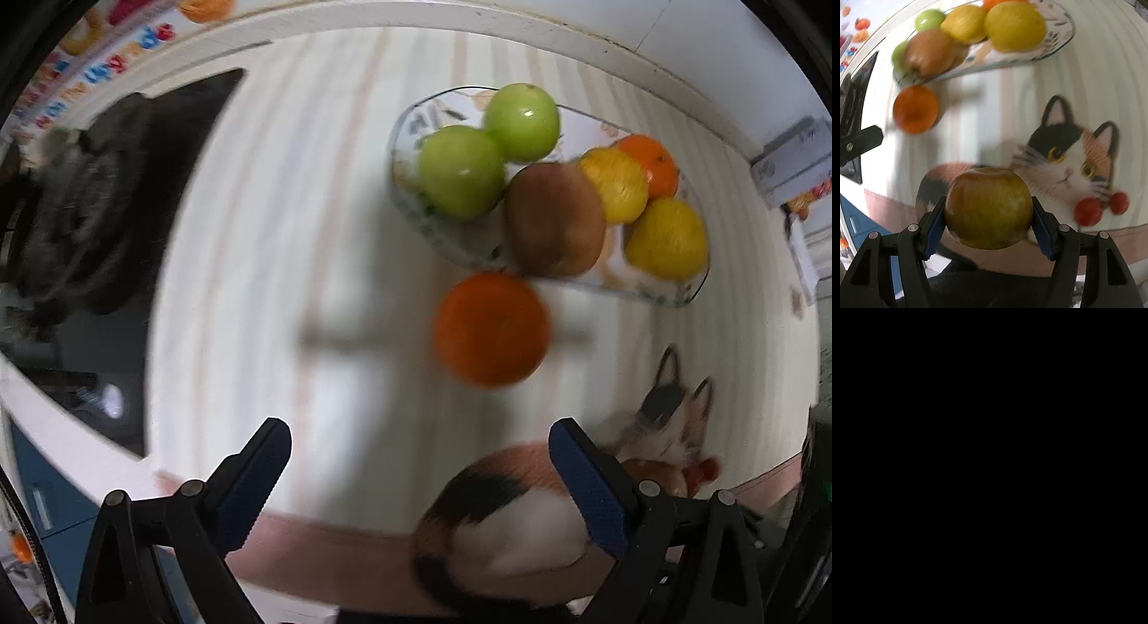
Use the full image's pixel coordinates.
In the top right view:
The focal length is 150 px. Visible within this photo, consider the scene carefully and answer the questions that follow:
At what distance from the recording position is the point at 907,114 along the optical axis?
0.457 ft

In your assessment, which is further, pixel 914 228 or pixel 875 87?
pixel 875 87

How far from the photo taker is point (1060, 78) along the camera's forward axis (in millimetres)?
136

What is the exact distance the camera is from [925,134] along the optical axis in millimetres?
187

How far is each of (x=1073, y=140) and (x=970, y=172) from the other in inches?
4.23

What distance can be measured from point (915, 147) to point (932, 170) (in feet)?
0.15

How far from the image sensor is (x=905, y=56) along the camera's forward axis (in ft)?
0.38

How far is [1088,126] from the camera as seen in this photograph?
0.13 m

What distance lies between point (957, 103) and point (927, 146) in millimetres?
71

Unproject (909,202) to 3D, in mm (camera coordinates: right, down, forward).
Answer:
(-139, 78, 202)

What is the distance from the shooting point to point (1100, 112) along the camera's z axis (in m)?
0.12

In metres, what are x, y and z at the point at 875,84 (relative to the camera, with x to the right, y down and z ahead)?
(-0.288, -0.178, 0.241)

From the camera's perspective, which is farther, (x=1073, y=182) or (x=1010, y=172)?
(x=1073, y=182)

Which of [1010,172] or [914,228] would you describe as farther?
[1010,172]

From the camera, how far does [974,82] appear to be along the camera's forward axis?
0.541 feet

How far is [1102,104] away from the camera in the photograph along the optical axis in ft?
0.40

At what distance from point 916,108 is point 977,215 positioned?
0.430 feet
